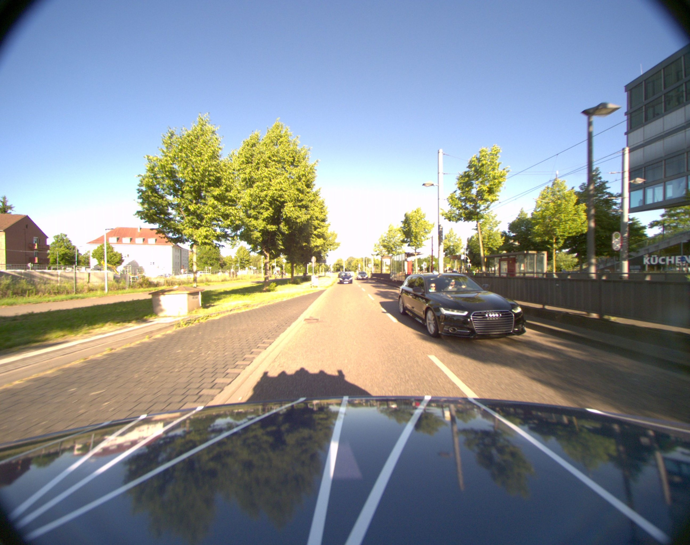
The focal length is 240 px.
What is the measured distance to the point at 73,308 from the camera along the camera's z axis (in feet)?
37.5

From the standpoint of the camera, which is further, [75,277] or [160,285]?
[160,285]

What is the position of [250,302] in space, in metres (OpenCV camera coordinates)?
(-4.77, 1.37, 12.11)

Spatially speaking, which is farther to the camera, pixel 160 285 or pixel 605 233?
pixel 605 233

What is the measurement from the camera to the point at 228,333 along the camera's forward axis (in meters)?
6.59

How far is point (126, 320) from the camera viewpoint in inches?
302

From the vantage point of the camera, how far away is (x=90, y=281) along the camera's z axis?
17768 mm

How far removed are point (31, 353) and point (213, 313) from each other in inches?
172

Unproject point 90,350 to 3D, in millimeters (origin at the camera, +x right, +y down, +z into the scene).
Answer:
(-5022, 1469, 4748)

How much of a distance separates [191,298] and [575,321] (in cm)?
1061

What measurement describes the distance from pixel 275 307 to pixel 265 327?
13.7 ft

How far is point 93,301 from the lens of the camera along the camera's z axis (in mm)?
13883

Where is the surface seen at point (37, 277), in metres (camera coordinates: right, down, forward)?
(-19.19, 0.17, 15.03)

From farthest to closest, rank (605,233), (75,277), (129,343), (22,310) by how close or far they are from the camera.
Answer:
(605,233) > (75,277) > (22,310) > (129,343)

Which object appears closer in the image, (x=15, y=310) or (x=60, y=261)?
(x=15, y=310)

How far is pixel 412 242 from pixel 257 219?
11947 millimetres

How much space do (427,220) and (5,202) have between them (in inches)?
3606

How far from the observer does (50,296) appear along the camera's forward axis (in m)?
14.0

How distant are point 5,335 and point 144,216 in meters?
4.39

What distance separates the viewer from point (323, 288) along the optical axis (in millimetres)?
22340

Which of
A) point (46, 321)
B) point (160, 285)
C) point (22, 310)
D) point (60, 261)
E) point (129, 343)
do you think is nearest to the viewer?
point (129, 343)

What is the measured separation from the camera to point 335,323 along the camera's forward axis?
7998 mm

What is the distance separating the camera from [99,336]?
19.1 ft
